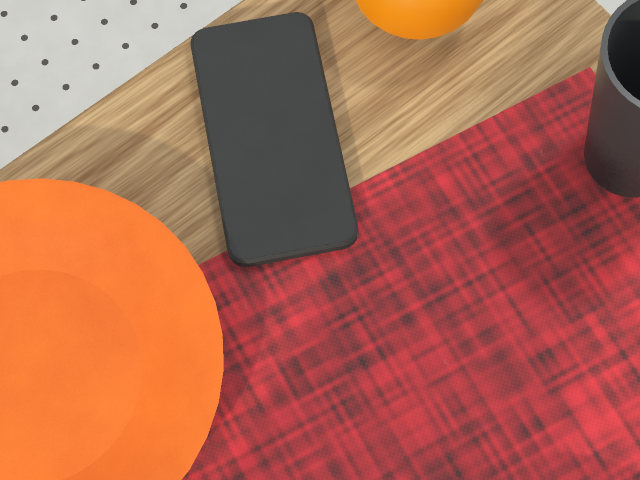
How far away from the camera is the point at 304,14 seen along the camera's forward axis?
2.441ft

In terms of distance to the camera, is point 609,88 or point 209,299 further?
point 209,299

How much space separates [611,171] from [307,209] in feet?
0.519

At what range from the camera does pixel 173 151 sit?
0.722 meters

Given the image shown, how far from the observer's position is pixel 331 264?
69.5cm

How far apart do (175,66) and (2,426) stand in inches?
8.66

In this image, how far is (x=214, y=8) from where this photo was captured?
1674 mm

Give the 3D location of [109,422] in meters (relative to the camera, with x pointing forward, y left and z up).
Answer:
(0.661, 0.105, -0.091)

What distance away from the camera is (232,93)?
72.5 centimetres

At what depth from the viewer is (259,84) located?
727 millimetres

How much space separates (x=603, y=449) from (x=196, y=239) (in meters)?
0.234

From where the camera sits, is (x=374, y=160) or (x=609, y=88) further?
(x=374, y=160)

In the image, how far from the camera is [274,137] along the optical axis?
715 millimetres

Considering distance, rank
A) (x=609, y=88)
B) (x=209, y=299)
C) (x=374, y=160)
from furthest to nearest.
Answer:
(x=374, y=160)
(x=209, y=299)
(x=609, y=88)

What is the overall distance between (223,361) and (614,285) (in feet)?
0.676

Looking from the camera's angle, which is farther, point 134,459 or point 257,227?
point 257,227

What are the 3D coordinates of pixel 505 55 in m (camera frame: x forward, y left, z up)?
(0.741, -0.103, 0.103)

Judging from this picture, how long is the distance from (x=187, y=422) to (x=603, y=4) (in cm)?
116.8

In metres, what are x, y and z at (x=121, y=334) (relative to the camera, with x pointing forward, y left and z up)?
(0.678, 0.101, -0.048)

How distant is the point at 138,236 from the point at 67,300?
0.050 meters

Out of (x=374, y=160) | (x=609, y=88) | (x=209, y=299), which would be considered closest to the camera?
(x=609, y=88)

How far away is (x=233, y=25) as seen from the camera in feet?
2.432

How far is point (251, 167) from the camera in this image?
708mm
